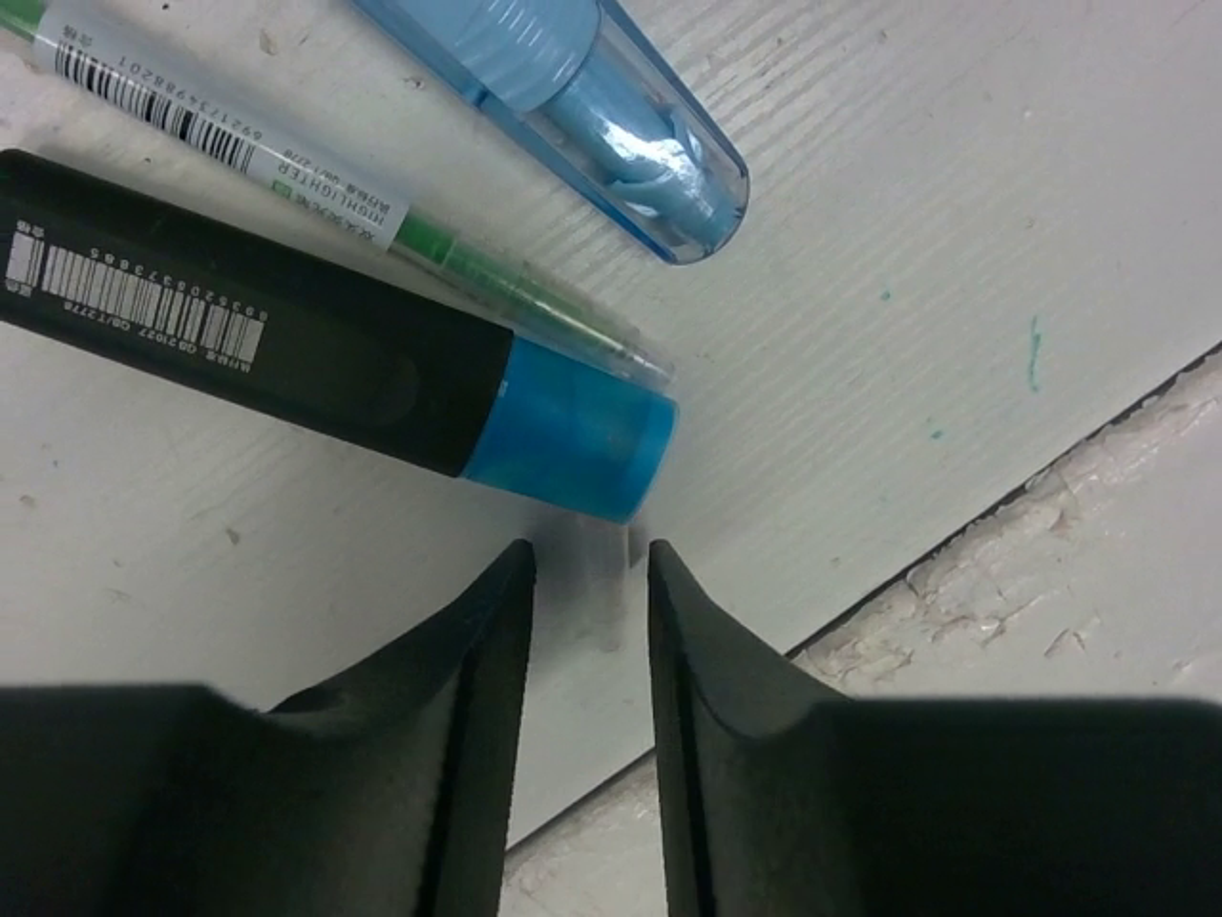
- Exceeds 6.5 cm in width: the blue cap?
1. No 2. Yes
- 1.
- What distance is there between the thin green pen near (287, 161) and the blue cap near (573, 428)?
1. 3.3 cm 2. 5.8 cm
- 2.
